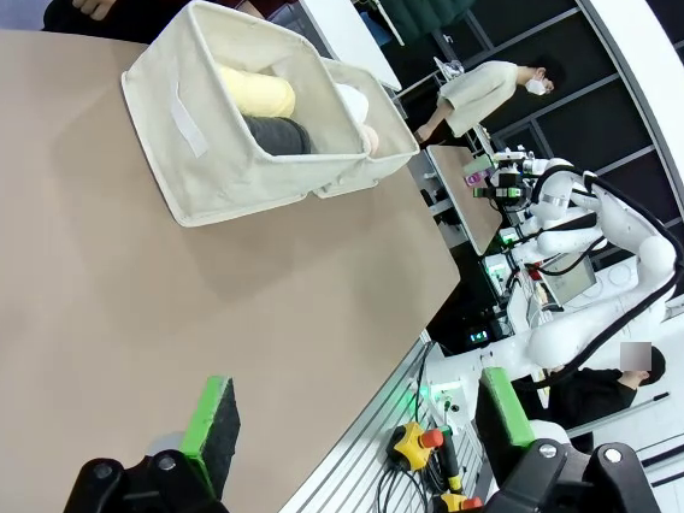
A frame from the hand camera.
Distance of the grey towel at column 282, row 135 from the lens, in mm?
567 mm
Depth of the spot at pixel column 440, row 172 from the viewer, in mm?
2015 mm
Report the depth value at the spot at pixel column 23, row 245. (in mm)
299 mm
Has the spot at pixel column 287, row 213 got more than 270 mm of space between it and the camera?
yes
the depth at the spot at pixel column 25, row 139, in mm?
329 mm
